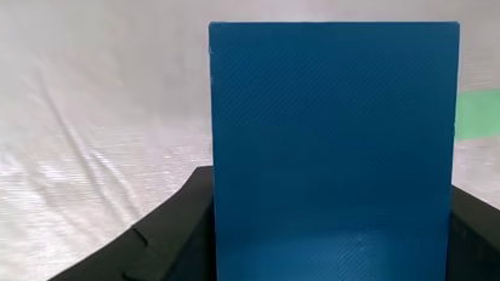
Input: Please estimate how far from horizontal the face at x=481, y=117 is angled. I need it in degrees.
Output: 1
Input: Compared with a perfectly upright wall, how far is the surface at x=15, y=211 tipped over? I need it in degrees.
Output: 90
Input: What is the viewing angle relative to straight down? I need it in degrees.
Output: 16
